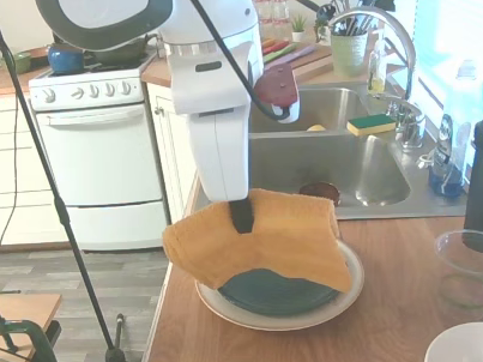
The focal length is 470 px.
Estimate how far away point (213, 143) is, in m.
0.39
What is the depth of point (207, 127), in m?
0.38
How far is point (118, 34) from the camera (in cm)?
37.4
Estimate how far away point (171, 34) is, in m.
0.40
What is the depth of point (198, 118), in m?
0.39
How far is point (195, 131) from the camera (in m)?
0.39
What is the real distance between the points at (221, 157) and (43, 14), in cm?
18.3
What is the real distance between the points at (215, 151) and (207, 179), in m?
0.03
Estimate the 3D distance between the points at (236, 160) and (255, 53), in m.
0.10
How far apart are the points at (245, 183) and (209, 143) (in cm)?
4.7
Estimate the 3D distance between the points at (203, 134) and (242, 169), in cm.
4.4
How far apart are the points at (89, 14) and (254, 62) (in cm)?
13.9
